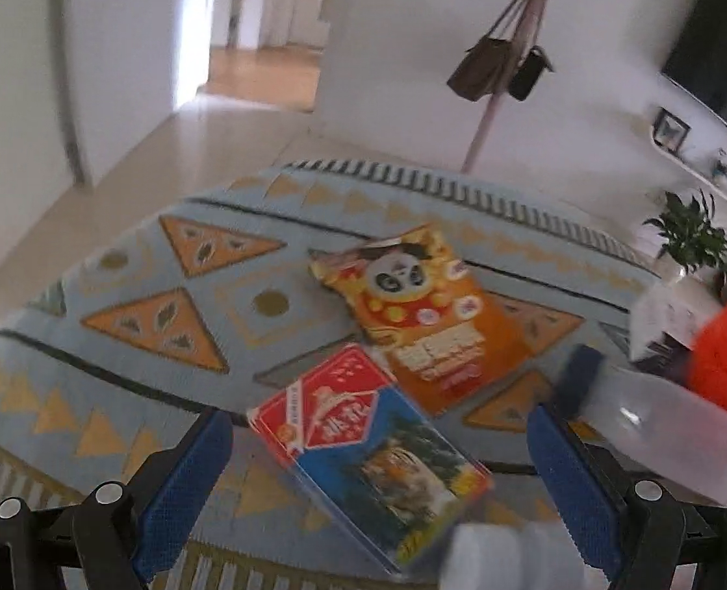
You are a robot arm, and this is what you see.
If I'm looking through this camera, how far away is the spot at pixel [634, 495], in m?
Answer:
0.061 metres from the camera.
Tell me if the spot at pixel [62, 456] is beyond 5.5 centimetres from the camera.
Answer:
yes
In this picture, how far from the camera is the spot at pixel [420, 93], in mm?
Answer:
Around 1500 millimetres.
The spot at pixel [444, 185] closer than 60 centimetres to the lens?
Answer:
yes
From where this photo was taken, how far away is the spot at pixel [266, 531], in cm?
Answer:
Its depth is about 13.9 centimetres.
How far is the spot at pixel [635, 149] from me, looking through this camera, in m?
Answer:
The spot at pixel [635, 149] sits about 1.422 metres away.
